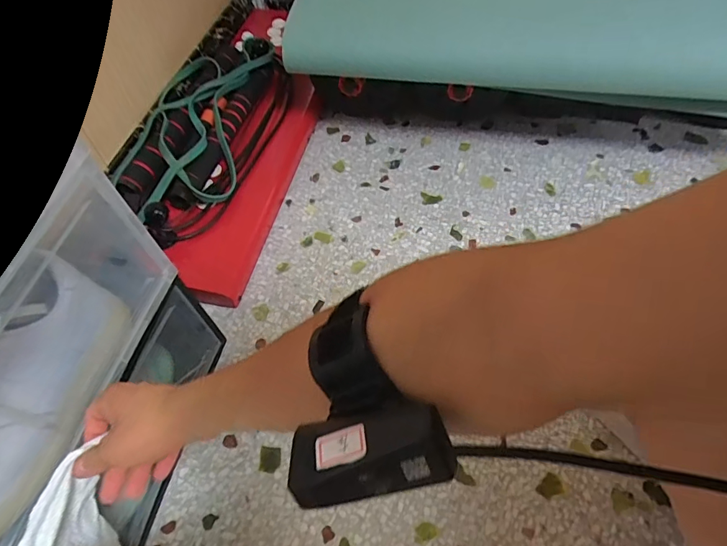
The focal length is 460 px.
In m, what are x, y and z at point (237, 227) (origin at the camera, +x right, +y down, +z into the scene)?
(-0.217, -0.077, 0.797)

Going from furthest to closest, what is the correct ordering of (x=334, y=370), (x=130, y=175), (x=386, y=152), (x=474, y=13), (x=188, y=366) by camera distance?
(x=386, y=152), (x=130, y=175), (x=188, y=366), (x=474, y=13), (x=334, y=370)

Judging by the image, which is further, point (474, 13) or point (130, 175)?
point (130, 175)

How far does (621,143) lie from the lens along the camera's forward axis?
0.89 meters

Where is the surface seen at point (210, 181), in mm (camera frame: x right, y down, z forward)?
(-266, -159, 809)

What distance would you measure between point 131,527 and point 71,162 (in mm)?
362

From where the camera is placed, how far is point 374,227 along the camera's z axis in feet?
2.62

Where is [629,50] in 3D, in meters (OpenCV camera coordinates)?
(0.398, -0.333, 0.696)

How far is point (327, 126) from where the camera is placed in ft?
3.19

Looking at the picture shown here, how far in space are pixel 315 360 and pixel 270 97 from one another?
32.37 inches

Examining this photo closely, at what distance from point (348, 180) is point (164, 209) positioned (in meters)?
0.33

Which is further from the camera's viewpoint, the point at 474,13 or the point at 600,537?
the point at 474,13

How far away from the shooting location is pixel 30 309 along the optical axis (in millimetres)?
397

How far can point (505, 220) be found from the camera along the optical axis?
2.644 feet

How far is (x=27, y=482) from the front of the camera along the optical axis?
386 millimetres

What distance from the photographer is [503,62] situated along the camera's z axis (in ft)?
2.39

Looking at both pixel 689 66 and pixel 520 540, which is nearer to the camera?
pixel 520 540

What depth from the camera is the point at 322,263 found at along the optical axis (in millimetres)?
769

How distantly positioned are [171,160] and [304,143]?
269 millimetres

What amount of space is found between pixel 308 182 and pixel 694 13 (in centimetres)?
64.7

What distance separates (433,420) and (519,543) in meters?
0.42

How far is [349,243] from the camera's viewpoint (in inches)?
31.03

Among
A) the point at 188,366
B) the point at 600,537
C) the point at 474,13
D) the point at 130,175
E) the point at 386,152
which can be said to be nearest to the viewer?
the point at 600,537
